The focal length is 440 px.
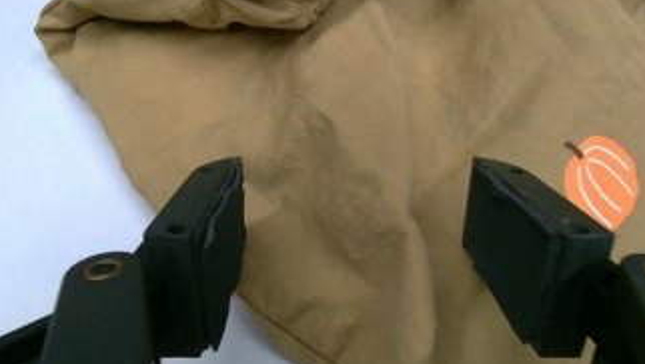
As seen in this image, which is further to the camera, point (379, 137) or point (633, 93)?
point (633, 93)

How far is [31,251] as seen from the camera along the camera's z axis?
12.0 cm

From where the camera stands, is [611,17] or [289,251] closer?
[289,251]

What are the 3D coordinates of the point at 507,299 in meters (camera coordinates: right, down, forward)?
(0.035, 0.022, 0.081)

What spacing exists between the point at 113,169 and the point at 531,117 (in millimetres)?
128

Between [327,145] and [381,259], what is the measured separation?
0.101ft

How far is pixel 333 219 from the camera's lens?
0.102 m

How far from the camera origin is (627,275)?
62mm

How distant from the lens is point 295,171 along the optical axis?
0.350ft

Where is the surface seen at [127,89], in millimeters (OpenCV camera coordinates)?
(-55, -26, 122)

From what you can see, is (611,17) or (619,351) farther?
(611,17)

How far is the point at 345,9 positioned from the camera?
145 millimetres

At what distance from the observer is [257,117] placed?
0.385 feet

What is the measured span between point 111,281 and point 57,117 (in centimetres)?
10.3

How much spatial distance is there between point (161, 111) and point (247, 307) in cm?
5.9

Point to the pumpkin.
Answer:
[603, 179]

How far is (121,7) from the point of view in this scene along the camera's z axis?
12.5 cm

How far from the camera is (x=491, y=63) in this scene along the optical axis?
0.141 m
